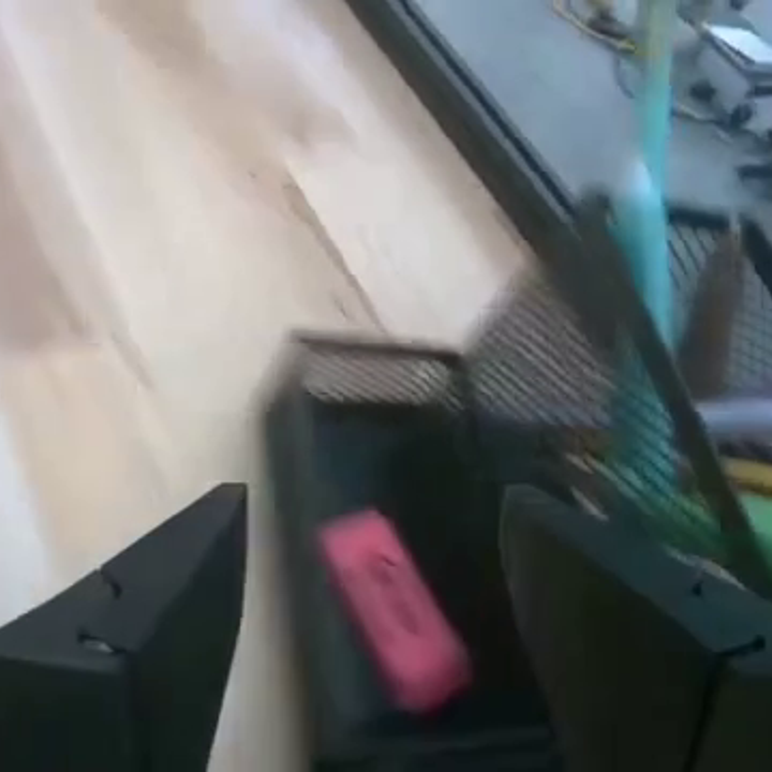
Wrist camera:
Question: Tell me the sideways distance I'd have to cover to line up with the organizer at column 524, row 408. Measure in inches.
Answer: 1.9in to the right

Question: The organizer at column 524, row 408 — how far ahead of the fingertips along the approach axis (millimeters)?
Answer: ~78mm

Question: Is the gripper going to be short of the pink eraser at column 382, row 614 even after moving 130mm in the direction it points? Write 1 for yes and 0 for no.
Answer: 0

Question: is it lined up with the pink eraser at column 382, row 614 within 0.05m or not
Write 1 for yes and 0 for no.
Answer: 0

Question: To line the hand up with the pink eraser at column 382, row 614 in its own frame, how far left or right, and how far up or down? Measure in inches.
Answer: 0.3in to the right and 2.5in down

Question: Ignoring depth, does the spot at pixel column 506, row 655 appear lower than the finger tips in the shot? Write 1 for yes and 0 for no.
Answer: 1

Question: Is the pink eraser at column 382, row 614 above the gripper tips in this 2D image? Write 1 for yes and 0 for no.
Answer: 0

